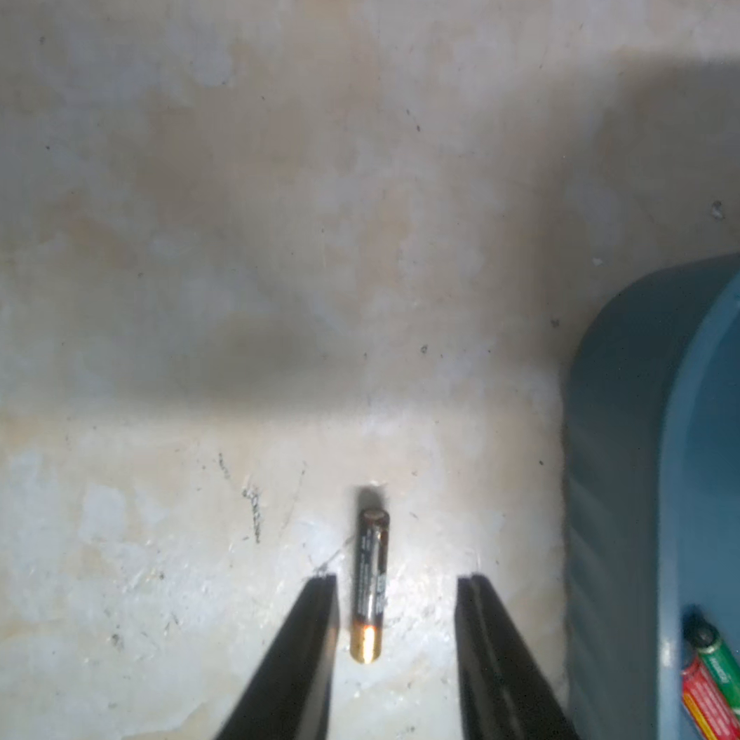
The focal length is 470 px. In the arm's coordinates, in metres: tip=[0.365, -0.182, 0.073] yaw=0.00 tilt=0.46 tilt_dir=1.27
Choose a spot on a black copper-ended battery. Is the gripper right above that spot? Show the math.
Black copper-ended battery: at (372, 548)
Spot straight below the gripper: (384, 494)
Offset right in the image ≈ -0.004 m
Offset up in the image ≈ -0.013 m
Image right, in the arm's axes = (cos(yaw), sin(yaw)) = (cos(0.00), sin(0.00)) = (1.000, 0.000)
Image up, in the arm's axes = (-sin(yaw), cos(yaw)) = (0.000, 1.000)
Move = offset right × image right + offset up × image up = -0.004 × (1.000, 0.000) + (-0.013) × (0.000, 1.000) = (-0.004, -0.013) m
New position = tip + move = (0.365, -0.182) + (-0.004, -0.013) = (0.361, -0.195) m
Length of the move = √((-0.004)² + (-0.013)²) = 0.014 m
Lined up (within 0.02 m)? 0.014 < 0.02, so yes
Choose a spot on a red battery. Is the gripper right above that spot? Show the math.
Red battery: at (703, 700)
Spot straight below the gripper: (384, 494)
Offset right in the image ≈ 0.101 m
Offset up in the image ≈ -0.062 m
Image right, in the arm's axes = (cos(yaw), sin(yaw)) = (cos(0.00), sin(0.00)) = (1.000, 0.000)
Image up, in the arm's axes = (-sin(yaw), cos(yaw)) = (0.000, 1.000)
Move = offset right × image right + offset up × image up = 0.101 × (1.000, 0.000) + (-0.062) × (0.000, 1.000) = (0.101, -0.062) m
New position = tip + move = (0.365, -0.182) + (0.101, -0.062) = (0.466, -0.244) m
Length of the move = √(0.101² + (-0.062)²) = 0.119 m
Lined up (within 0.02 m)? 0.119 ≥ 0.02, so no
